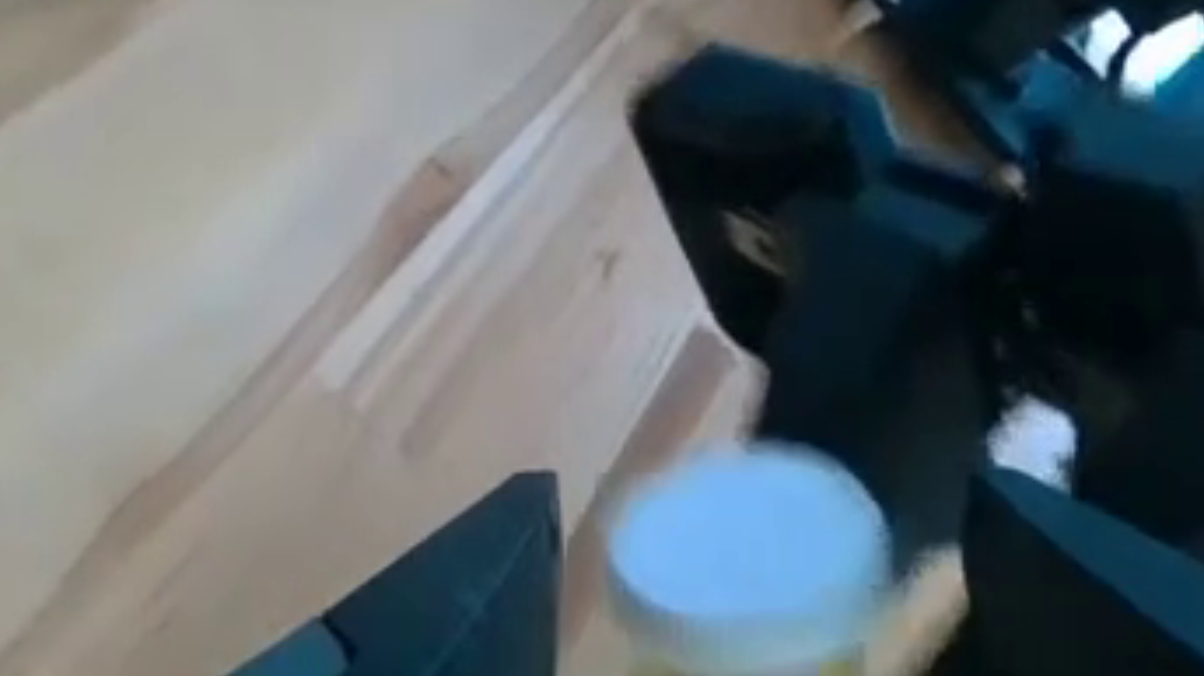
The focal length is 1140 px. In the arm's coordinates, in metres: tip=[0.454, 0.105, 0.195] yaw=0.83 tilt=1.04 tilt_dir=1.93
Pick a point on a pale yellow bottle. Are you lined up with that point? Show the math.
Pale yellow bottle: pixel (747, 565)
Spot straight below the gripper: (783, 513)
Offset right in the image: about -0.004 m
Offset up in the image: about -0.005 m
Image right, in the arm's axes = (cos(yaw), sin(yaw)) = (cos(0.83), sin(0.83)) = (0.675, 0.738)
Image up, in the arm's axes = (-sin(yaw), cos(yaw)) = (-0.738, 0.675)
Move = offset right * image right + offset up * image up = -0.004 * (0.675, 0.738) + (-0.005) * (-0.738, 0.675) = (0.001, -0.006) m
New position = tip + move = (0.454, 0.105) + (0.001, -0.006) = (0.455, 0.099) m
Length of the move = sqrt(0.001^2 + (-0.006)^2) = 0.006 m
Lined up (within 0.02 m)? 0.006 < 0.02, so yes
